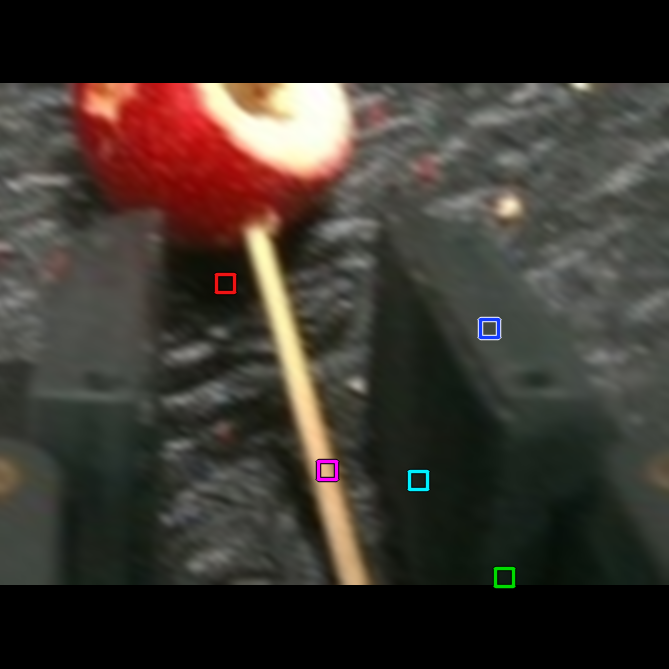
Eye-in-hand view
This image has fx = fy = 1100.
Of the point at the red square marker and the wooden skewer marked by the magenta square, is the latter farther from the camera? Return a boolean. False
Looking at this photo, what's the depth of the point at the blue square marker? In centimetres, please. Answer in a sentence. The point at the blue square marker sits about 8.3 cm away.
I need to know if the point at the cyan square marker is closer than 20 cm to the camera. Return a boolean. True
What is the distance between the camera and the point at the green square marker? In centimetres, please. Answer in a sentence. The depth is 8.1 cm.
